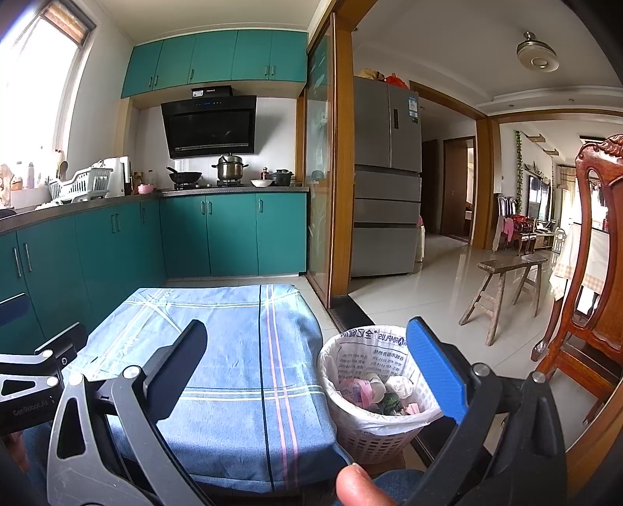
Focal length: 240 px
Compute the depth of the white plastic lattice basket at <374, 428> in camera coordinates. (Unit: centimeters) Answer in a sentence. Seen from the camera, the white plastic lattice basket at <374, 428> lies at a depth of 27.2 cm.
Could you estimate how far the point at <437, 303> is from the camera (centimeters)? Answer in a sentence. The point at <437, 303> is at a depth of 160.6 cm.
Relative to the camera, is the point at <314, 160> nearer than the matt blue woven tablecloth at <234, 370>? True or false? False
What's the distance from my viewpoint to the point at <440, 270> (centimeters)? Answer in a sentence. From the lens, the point at <440, 270> is about 230.7 cm away.
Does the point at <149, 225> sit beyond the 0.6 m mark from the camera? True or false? True
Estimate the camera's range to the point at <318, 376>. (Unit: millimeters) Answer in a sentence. The z-distance from the camera to the point at <318, 376> is 352 mm.
